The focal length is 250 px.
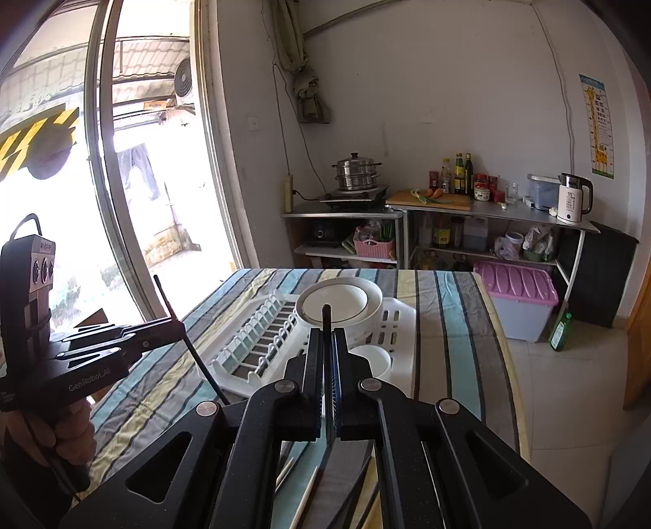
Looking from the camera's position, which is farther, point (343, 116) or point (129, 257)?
point (343, 116)

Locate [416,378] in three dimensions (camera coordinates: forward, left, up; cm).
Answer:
(34.5, -14.3, -16.2)

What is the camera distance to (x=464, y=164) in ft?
4.001

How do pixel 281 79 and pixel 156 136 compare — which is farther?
pixel 156 136

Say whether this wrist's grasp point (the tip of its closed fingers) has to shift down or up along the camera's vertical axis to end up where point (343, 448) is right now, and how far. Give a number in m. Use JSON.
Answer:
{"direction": "down", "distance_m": 0.187}

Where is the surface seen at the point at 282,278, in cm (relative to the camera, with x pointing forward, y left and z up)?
(70.0, 11.7, -1.6)

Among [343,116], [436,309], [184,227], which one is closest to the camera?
[436,309]

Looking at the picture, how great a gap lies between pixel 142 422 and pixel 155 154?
2.953m

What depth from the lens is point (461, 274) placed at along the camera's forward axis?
1.915ft

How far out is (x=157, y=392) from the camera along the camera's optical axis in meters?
0.361

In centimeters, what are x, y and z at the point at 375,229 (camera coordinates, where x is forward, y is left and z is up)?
(134.3, -28.5, 24.1)

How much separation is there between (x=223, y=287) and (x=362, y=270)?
414mm

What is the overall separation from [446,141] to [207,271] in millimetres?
2625

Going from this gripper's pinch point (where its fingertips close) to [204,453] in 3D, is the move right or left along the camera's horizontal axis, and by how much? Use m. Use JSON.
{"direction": "left", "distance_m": 0.033}

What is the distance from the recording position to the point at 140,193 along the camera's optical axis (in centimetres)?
203.3

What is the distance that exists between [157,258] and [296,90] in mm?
3143

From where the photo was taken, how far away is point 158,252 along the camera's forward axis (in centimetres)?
319.5

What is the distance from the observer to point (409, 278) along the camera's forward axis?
23.72 inches

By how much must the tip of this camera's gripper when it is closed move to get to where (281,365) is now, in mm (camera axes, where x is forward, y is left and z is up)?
(276, 74, -122)

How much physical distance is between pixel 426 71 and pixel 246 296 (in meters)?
1.623

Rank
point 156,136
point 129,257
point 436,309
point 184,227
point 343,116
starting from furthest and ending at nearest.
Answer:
point 184,227
point 156,136
point 343,116
point 129,257
point 436,309

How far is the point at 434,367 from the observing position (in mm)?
355

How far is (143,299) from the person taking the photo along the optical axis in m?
0.931

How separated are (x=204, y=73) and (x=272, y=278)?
1.204 meters

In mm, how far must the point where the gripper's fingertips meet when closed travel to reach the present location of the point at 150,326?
138

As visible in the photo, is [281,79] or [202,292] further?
[202,292]

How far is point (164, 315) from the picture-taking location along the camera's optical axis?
3.313 ft
